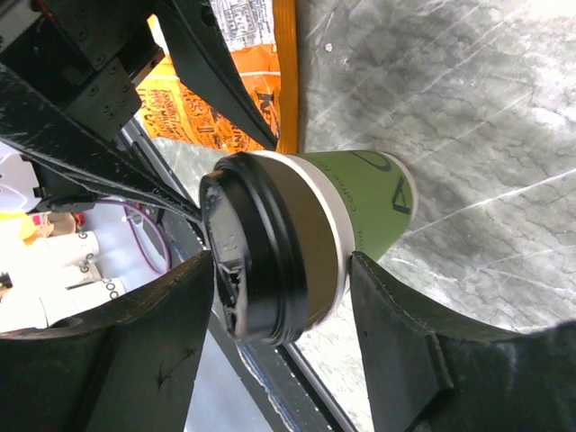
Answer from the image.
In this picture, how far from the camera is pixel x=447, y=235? 21.9 centimeters
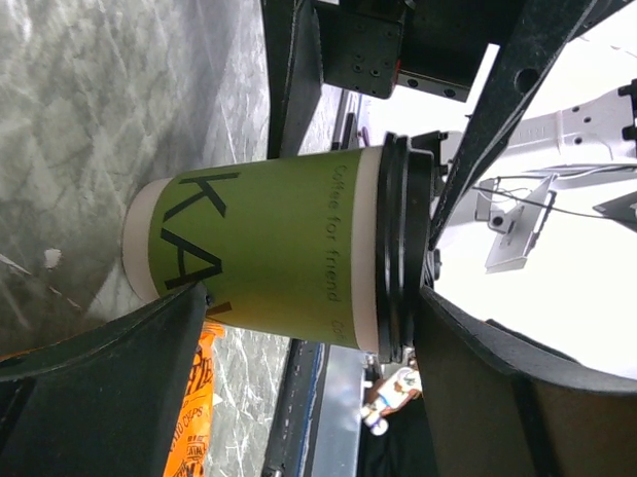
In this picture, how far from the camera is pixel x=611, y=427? 4.7 centimeters
